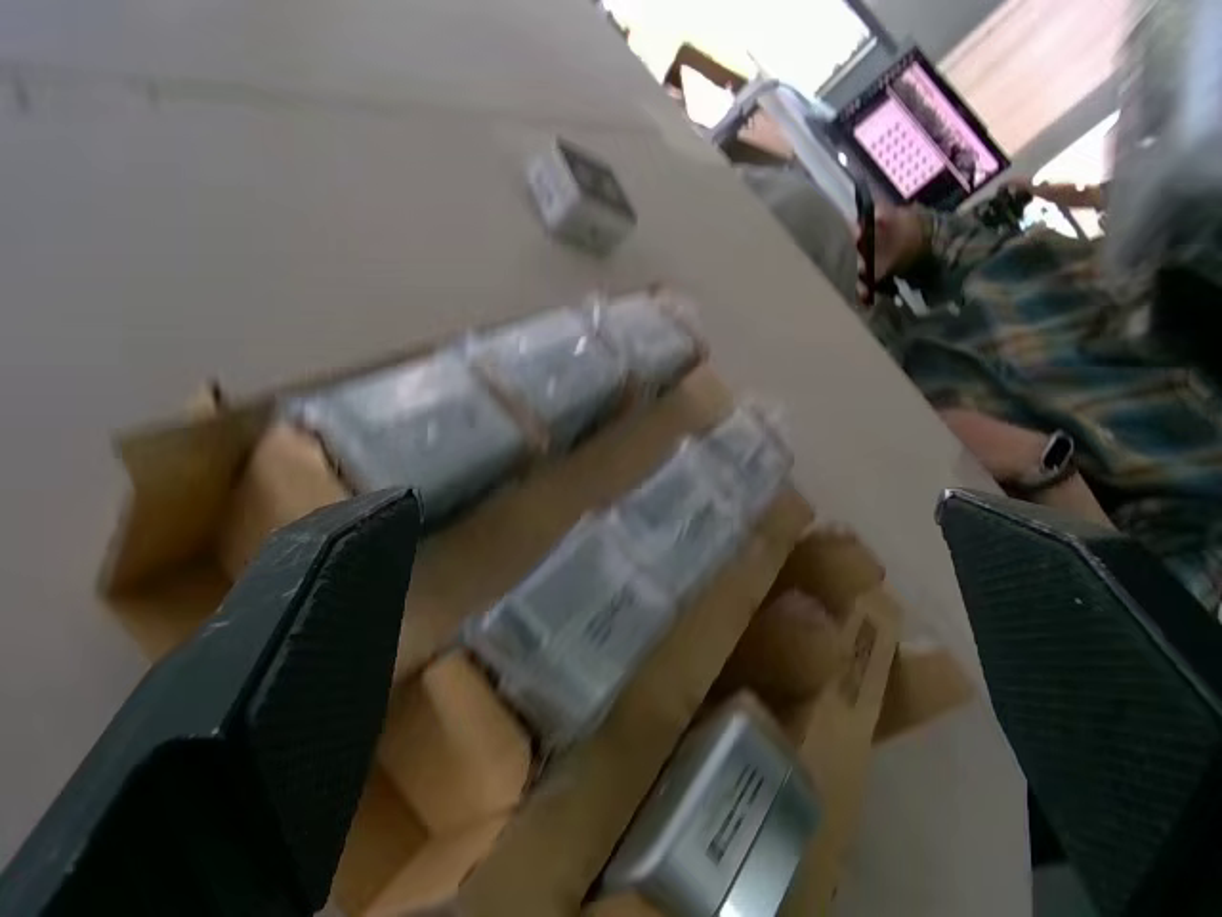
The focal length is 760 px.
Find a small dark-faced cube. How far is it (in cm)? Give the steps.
Pixel: (579, 193)
Opposite edges: (534, 155), (620, 241)
Size in pixels = √((620 - 534)² + (241 - 155)²) = 122 px
Physical size ≈ 5.7 cm
Distance = focal length × physical size / size in pixels = 760 × 5.7 / 122 = 35.5 cm
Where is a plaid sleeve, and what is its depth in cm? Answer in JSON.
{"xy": [1039, 363], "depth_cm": 89.2}
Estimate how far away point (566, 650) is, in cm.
14.1
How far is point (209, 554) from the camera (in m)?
0.147
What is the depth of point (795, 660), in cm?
20.4
